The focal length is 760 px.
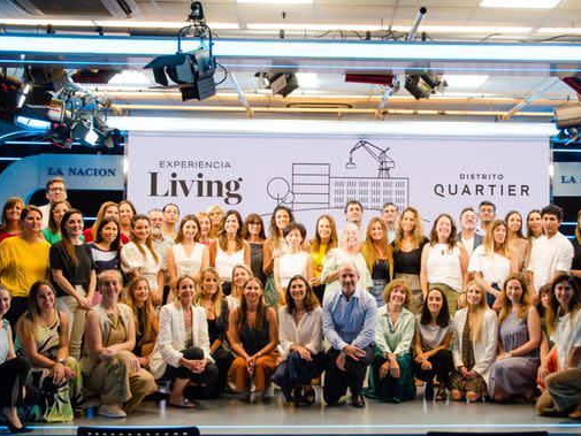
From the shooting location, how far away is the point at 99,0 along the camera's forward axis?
5.82 meters

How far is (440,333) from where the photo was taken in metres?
5.79

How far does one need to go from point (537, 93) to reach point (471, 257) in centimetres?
365

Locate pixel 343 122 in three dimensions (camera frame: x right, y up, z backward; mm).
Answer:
(622, 1121, -8869)

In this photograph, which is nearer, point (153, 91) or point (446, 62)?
point (446, 62)

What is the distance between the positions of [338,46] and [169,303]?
7.52 ft

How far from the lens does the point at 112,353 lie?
5139 mm

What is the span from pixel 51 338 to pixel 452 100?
669 cm

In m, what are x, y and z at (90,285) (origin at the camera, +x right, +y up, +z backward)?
(-1.44, -0.49, -5.58)

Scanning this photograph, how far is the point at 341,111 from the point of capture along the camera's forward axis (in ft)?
35.0

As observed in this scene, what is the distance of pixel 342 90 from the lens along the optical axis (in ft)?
32.1

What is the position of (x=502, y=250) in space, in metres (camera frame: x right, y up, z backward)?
(1.80, -0.27, -6.34)

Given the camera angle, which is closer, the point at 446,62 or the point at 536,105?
the point at 446,62

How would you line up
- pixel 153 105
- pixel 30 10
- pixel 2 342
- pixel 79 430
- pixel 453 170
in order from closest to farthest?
pixel 79 430, pixel 2 342, pixel 30 10, pixel 453 170, pixel 153 105

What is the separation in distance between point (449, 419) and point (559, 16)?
3968mm

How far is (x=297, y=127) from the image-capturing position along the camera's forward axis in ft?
29.0

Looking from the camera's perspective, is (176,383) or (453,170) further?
(453,170)

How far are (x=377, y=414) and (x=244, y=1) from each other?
12.1 ft

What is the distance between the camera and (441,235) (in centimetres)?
636

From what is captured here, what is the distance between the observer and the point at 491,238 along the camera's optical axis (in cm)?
634

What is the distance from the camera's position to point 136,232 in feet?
19.8

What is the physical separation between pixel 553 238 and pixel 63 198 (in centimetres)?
410

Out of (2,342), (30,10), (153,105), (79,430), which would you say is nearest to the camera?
(79,430)
